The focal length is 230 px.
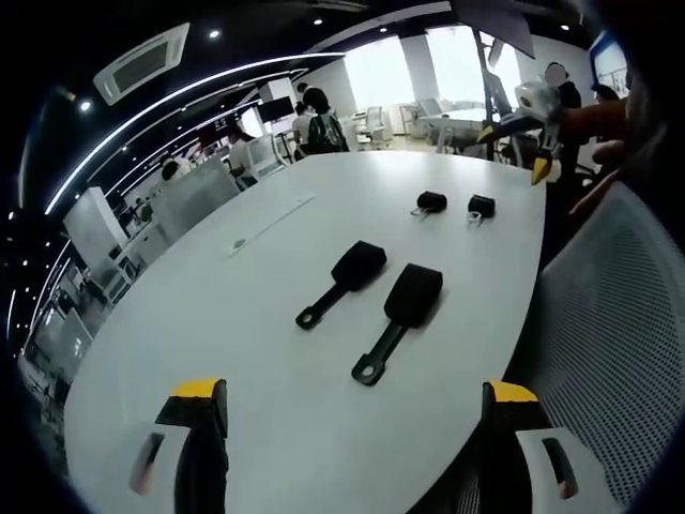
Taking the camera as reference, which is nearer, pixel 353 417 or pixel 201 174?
pixel 353 417

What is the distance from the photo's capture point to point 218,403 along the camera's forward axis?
75mm

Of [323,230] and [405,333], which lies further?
[323,230]

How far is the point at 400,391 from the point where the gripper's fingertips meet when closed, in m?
0.112

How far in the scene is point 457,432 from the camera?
0.154 m

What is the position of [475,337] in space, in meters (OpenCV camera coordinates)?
(0.136, 0.072, 0.217)

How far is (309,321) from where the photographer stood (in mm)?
285

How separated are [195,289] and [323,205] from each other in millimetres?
366

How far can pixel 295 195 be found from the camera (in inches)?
25.21

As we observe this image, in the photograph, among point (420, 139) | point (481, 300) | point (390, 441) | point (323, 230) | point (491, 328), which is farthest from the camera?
point (420, 139)

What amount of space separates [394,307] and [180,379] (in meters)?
0.350

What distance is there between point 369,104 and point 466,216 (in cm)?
476.0

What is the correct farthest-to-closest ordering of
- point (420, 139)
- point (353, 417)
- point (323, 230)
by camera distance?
point (420, 139), point (323, 230), point (353, 417)

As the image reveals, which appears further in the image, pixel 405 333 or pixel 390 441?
pixel 405 333

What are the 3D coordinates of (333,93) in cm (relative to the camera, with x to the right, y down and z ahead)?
(-41.6, -395.4, 385.6)

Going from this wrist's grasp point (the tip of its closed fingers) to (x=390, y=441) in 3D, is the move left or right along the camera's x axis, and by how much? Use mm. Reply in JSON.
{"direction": "right", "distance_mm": 31}

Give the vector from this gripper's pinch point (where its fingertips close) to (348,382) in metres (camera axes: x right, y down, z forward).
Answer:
(-0.008, 0.058, 0.105)

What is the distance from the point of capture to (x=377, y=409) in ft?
0.630

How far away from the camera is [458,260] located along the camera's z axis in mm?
303

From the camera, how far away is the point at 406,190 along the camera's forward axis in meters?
0.496

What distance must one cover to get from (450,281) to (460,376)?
0.428 feet

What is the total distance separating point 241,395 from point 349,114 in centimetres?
526.8

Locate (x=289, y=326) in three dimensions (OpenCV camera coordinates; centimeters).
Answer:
(-8.5, 7.2, 29.4)

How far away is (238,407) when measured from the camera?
8.55 inches

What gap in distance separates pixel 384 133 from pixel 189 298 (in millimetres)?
4478

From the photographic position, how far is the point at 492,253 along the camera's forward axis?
0.296 m

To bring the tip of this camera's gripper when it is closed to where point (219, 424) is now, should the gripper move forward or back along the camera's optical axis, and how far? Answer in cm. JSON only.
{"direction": "back", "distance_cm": 5.1}
